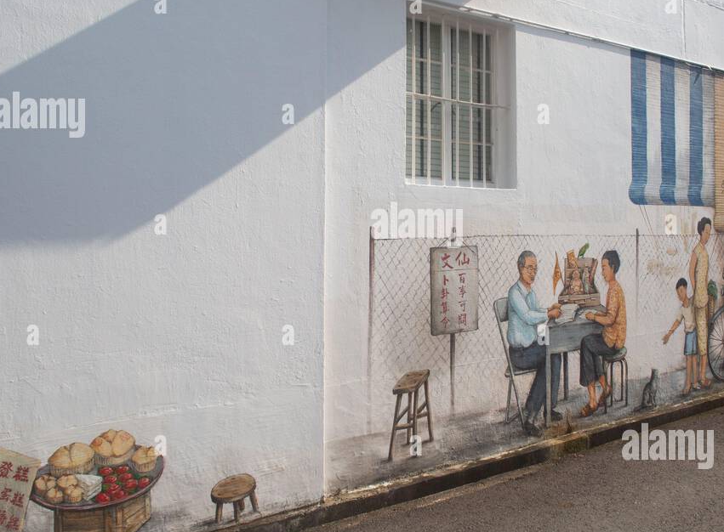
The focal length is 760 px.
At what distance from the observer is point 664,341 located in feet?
25.1

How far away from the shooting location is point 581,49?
6830 millimetres

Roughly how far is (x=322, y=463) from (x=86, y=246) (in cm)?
213

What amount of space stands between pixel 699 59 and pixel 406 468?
5469mm

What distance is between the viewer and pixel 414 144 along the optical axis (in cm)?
598

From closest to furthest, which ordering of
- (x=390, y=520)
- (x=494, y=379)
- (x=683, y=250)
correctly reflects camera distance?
1. (x=390, y=520)
2. (x=494, y=379)
3. (x=683, y=250)

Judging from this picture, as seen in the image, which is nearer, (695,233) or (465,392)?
(465,392)

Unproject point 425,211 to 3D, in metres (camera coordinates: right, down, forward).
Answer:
(0.49, -0.42, 5.82)

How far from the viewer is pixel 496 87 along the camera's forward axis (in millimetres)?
6393

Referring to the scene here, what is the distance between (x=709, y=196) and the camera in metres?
8.09

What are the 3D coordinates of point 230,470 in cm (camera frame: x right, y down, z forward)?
(-83, 130, 491)

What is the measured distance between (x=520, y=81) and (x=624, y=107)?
4.87ft

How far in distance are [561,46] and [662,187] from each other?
1.97 metres

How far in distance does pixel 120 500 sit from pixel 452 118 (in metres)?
3.73

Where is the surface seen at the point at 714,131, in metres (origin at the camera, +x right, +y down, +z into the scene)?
(3.87, -1.48, 8.07)

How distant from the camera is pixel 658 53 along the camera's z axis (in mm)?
7528

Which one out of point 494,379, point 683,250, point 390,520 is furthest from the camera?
point 683,250

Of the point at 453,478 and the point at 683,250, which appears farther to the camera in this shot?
the point at 683,250

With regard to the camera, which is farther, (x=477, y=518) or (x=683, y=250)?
(x=683, y=250)

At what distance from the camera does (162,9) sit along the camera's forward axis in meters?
4.70

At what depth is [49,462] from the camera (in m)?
4.35

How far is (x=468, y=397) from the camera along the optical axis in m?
6.15

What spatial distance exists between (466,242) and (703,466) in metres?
2.81
